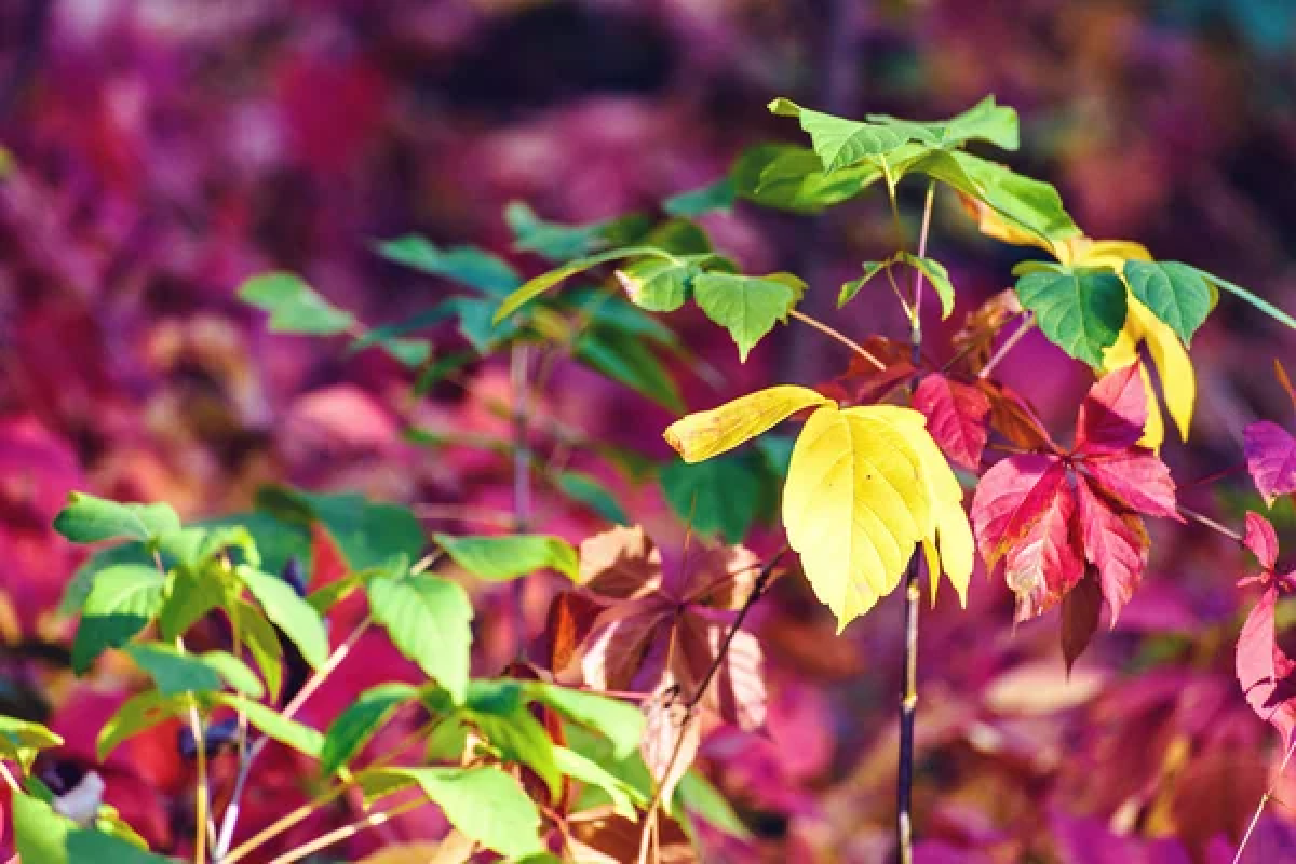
Find the depth of the yellow leaf @ [856, 504]. Measure in inches. Leave out the unit. 27.4
Estimate how far from the lens the red leaf @ [1111, 547] is. Measure in inches. Leave out the unit. 28.7
Let me know the depth of point [893, 493]. Measure in inches. Leave out the unit. 27.3
Where along the depth axis is the leaf stem @ [839, 338], counting from the camera? Measure in inches. Leave out the unit. 29.6
Camera distance of the small green leaflet @ [567, 275]? Measure in inches. Leave out the unit. 30.5
what is distance of point [290, 506] to the camera
Measure in inches. Leave out the unit. 37.2
Find the depth of point [122, 614]. Measure in inches. Leave out the unit. 28.0
